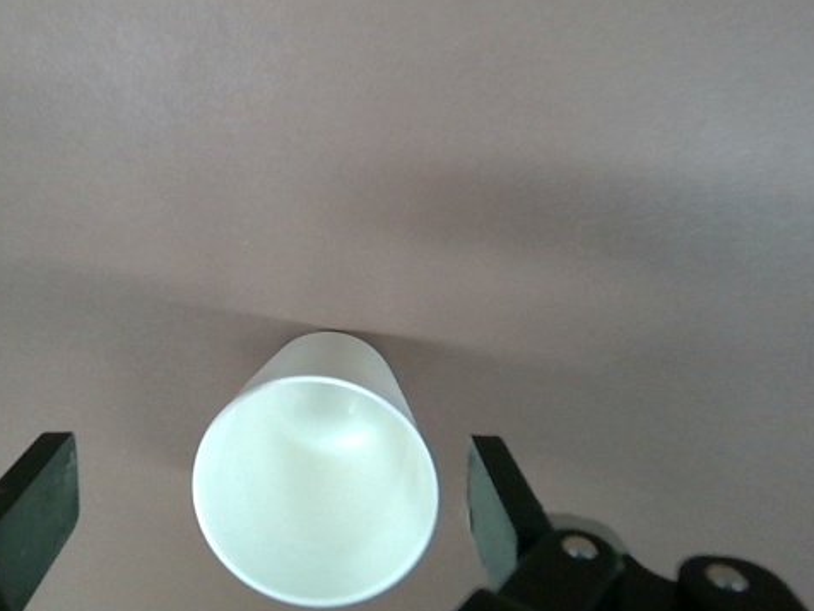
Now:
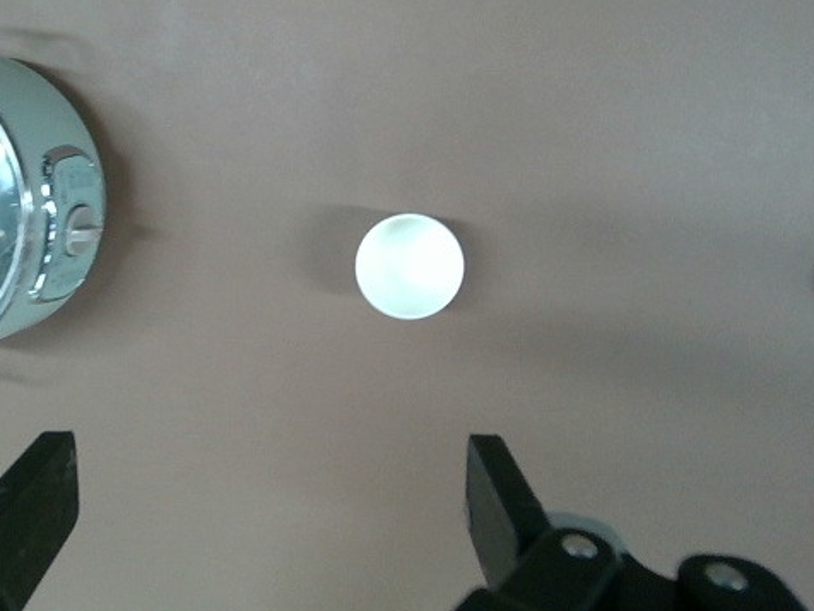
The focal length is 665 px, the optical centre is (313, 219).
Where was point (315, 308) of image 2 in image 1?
[153, 498]
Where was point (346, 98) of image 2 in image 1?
[208, 94]
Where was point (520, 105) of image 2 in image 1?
[557, 116]
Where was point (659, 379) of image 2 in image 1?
out of view
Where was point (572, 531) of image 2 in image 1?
on the gripper
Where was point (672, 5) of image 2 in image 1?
out of view
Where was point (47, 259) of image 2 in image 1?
out of view
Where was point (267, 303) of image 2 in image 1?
hidden
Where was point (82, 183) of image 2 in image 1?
out of view
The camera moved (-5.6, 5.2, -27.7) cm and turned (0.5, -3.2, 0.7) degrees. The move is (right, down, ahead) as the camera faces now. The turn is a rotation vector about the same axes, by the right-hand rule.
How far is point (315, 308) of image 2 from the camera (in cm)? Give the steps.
Match in image 1: (153, 498)
Lens distortion: small
With the camera's turn undone = (153, 498) rotated by (-0.5, 3.2, -0.7) degrees = (195, 503)
Disparity in y = 503 - 308 = 195 px
Pixels from centre = 503 - 219 = 284 px
Depth = (focal length * move down - pixels from centre * move ahead) / disparity = (665 * 5.2 - 284 * (-27.7)) / 195 = (3458 - (-7866.8)) / 195 = 11324.8 / 195 = 58.1 cm
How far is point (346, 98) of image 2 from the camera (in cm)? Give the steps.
Match in image 1: (208, 94)
Lens distortion: small
With the camera's turn undone = (208, 94) rotated by (-0.5, 3.2, -0.7) degrees = (244, 102)
Disparity in x = 244 - 346 = -102 px
Pixels from centre = 244 - 313 = -69 px
Depth = (focal length * move right - pixels from centre * move ahead) / disparity = (665 * (-5.6) - (-69) * (-27.7)) / (-102) = (-3724 - 1911.3) / (-102) = -5635.3 / (-102) = 55.2 cm
